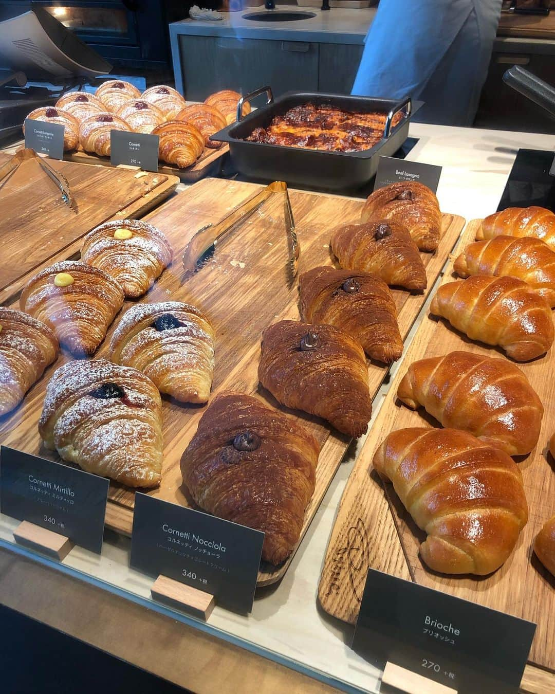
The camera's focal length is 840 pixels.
**What distance separates the label stand at pixel (183, 597) from the plain croissant at pixel (456, 496)?**
21.3 centimeters.

**Need the label stand at pixel (183, 597)'s length.**
4.6 centimeters.

**Which has the larger distance to the camera, the pair of tongs at pixel (232, 220) or the croissant at pixel (253, 469)?**
The pair of tongs.

**What's the depth to the label stand at pixel (183, 597)?**
60.4 centimeters.

**Report the longest visible dimension of the price label card at pixel (196, 551).**
9.7 centimeters.

